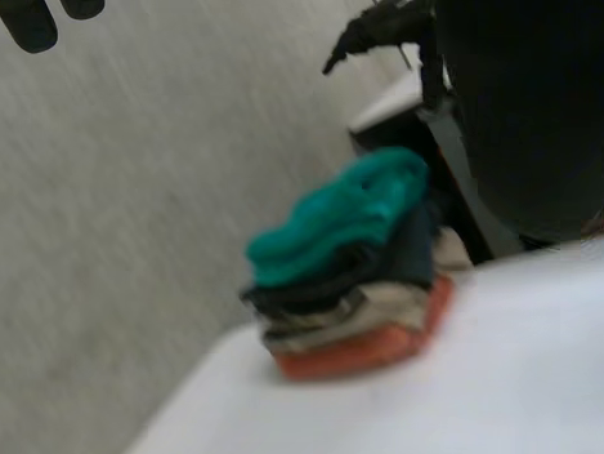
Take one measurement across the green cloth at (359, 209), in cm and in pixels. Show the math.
True size ≈ 25.7 cm
Edges: (255, 280), (426, 165)
Size in the image = sqrt((426 - 255)^2 + (280 - 165)^2) = 206 px
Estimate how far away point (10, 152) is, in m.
0.770
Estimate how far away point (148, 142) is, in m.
1.001
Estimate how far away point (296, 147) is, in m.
1.441
